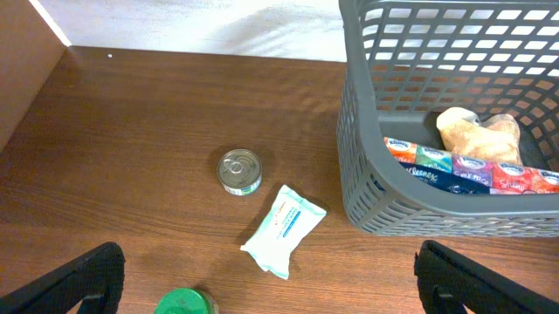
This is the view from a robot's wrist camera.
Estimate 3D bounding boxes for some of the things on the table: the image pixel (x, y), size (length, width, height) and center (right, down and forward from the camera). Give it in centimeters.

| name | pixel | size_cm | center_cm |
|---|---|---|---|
| white plastic packet | [291, 216] | [12.5, 8.0, 2.9] | [0.7, 11.9, 45.2] |

